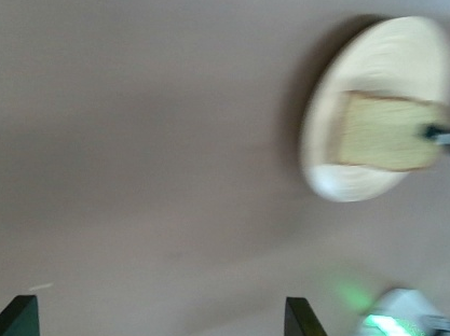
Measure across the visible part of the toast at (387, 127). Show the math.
Real size ≈ 11.3 cm
Edges: (382, 169), (392, 97)
Size in the image = √((392 − 382)² + (169 − 97)²) = 73 px
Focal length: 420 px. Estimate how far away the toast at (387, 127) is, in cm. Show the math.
Depth = focal length × real size ÷ size in the image = 420 × 11.3 ÷ 73 = 65.0 cm
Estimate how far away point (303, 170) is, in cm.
67.8
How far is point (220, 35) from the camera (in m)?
0.50
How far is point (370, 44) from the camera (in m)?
0.59
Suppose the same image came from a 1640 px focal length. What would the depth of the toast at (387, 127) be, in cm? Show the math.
Depth = focal length × real size ÷ size in the image = 1640 × 11.3 ÷ 73 = 253.9 cm
